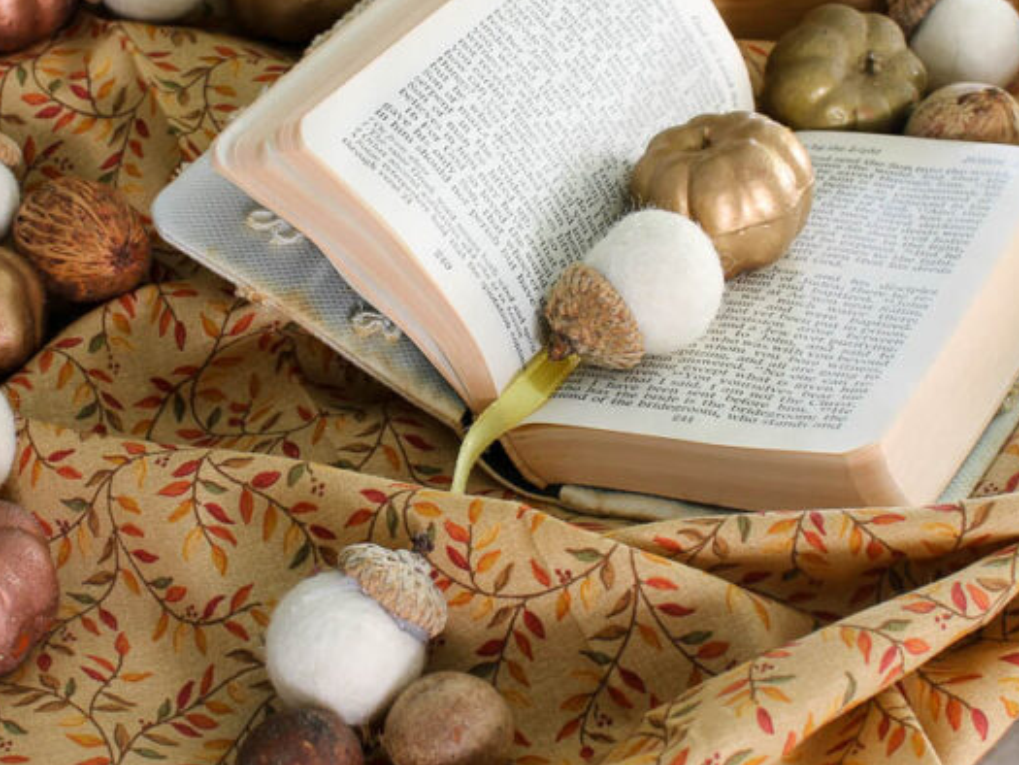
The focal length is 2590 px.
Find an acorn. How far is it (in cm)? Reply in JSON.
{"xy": [356, 631], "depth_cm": 63.2}
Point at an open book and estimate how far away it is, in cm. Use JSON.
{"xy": [536, 181], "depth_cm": 73.7}
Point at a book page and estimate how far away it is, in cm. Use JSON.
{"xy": [849, 301], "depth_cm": 73.1}
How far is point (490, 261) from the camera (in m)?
0.713
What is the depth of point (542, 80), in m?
0.752
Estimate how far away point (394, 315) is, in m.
0.710
